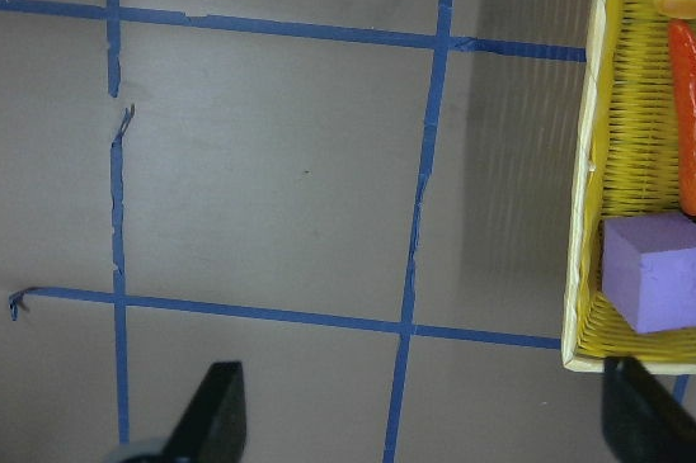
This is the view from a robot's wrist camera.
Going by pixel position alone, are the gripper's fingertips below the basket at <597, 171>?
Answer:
Yes.
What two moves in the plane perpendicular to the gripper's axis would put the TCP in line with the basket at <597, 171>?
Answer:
Go 5.5 inches to the right and 1.0 inches up.
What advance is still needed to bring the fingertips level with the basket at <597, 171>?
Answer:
About 9.9 inches along the axis.
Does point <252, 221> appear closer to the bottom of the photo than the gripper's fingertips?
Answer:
No.
